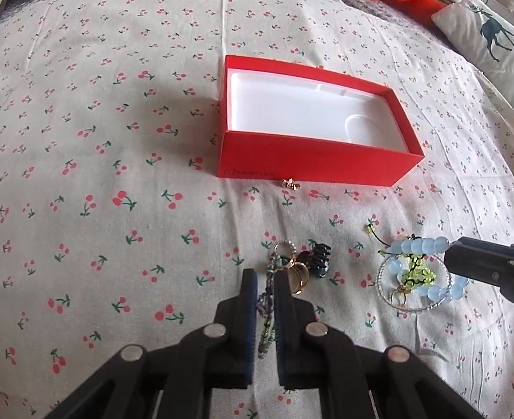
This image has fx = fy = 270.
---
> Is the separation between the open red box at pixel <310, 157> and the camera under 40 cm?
Yep
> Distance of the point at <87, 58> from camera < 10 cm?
Nope
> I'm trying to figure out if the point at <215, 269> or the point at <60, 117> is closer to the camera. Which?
The point at <215, 269> is closest.
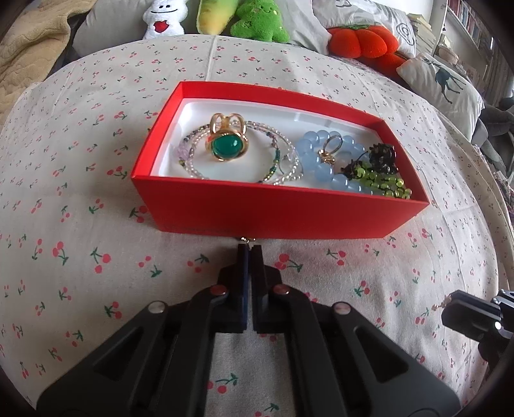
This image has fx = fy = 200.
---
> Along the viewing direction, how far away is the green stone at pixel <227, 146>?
10.0 cm from the camera.
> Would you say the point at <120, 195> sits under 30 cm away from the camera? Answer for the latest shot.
Yep
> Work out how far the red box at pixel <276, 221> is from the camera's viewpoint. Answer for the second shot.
10.1 cm or so.
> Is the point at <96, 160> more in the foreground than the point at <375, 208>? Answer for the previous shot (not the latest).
Yep
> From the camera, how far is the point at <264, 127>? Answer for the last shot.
About 12.5 cm.
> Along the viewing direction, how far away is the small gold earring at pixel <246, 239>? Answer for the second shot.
About 11.9 cm.
